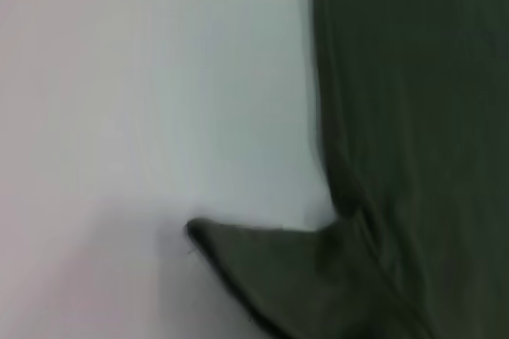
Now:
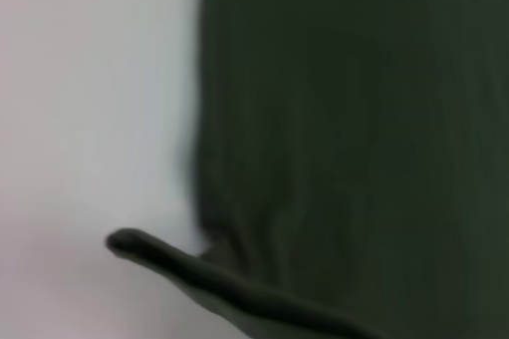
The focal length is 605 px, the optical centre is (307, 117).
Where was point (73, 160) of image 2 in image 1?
[219, 120]
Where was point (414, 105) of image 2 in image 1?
[502, 121]
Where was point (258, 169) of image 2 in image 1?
[378, 154]
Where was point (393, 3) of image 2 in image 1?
[472, 32]
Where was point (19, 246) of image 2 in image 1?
[177, 191]
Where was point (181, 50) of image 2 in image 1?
[303, 41]
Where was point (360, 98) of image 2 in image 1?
[456, 107]
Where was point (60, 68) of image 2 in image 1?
[204, 39]
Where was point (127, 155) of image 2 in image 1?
[264, 124]
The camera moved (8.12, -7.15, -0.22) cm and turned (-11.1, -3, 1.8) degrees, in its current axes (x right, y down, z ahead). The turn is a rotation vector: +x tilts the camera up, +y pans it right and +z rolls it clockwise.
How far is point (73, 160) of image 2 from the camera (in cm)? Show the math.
Match in image 1: (219, 120)
Lens distortion: small
With the camera's turn undone = (219, 120) rotated by (11.1, 3, -1.8) degrees = (248, 4)
Disparity in x = 248 − 73 = 175 px
Pixels from centre = 248 − 307 = -59 px
Depth = (focal length × move right − pixels from centre × move ahead) / disparity = (605 × 8.12 − (-59) × (-0.22)) / 175 = (4912.6 − 12.98) / 175 = 4899.62 / 175 = 28.0 cm
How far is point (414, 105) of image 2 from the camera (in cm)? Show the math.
Match in image 1: (502, 121)
Lens distortion: small
With the camera's turn undone = (502, 121) rotated by (11.1, 3, -1.8) degrees = (540, -6)
Disparity in x = 540 − 414 = 126 px
Pixels from centre = 540 − 307 = 233 px
Depth = (focal length × move right − pixels from centre × move ahead) / disparity = (605 × 8.12 − 233 × (-0.22)) / 126 = (4912.6 − (-51.26)) / 126 = 4963.86 / 126 = 39.4 cm
